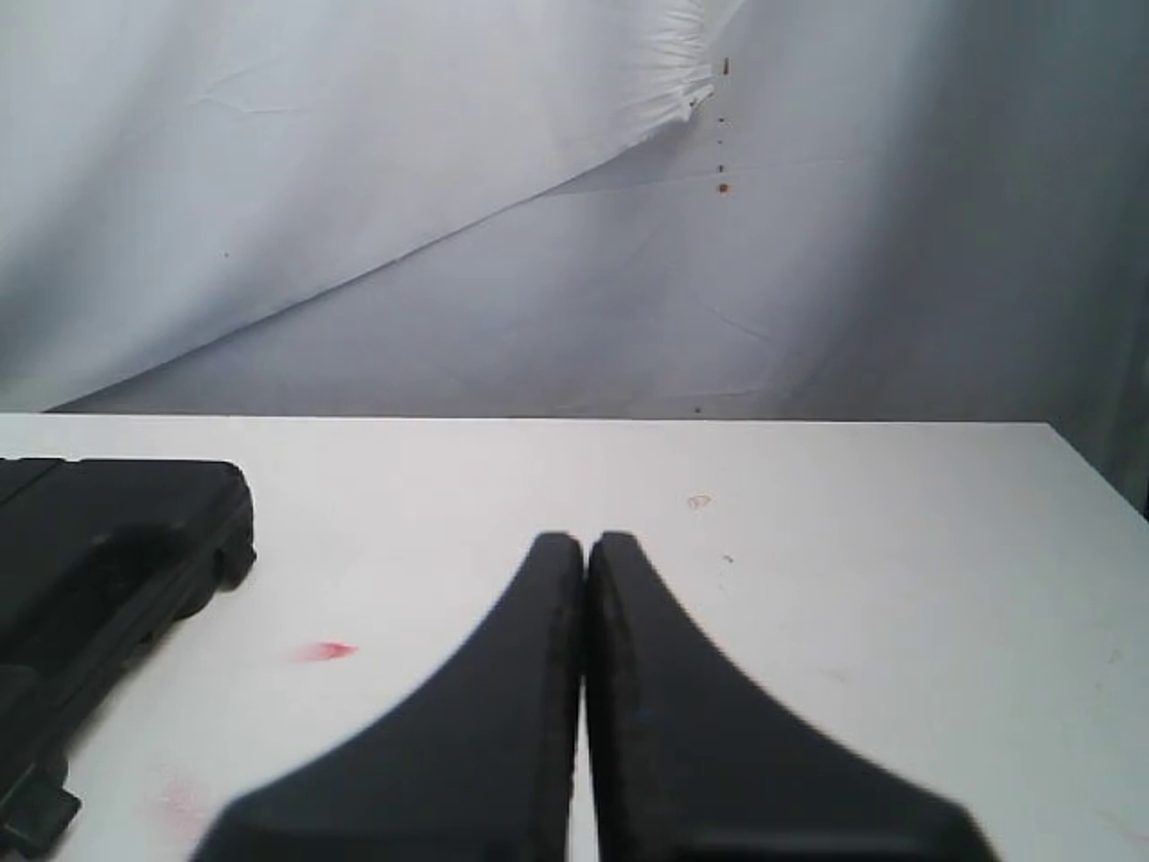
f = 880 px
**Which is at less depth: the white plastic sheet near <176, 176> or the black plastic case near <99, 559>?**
the black plastic case

